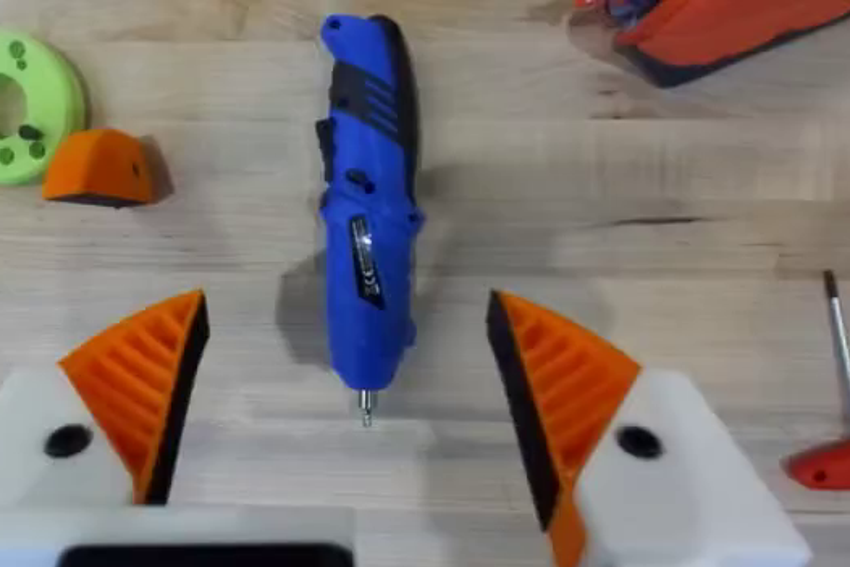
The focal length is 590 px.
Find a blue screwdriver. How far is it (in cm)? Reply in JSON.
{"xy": [374, 217], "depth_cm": 31.1}
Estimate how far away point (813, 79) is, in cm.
33.1
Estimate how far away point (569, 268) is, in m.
0.348
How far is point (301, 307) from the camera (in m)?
0.359
